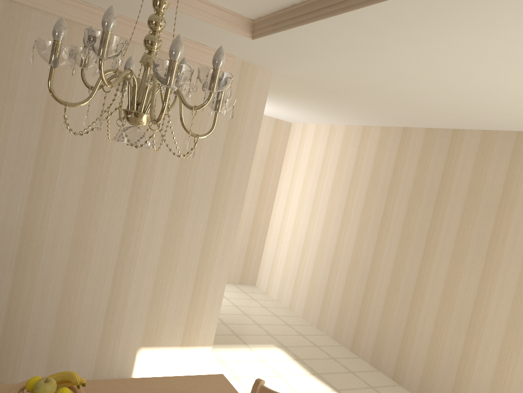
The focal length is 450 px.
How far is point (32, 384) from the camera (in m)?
1.481
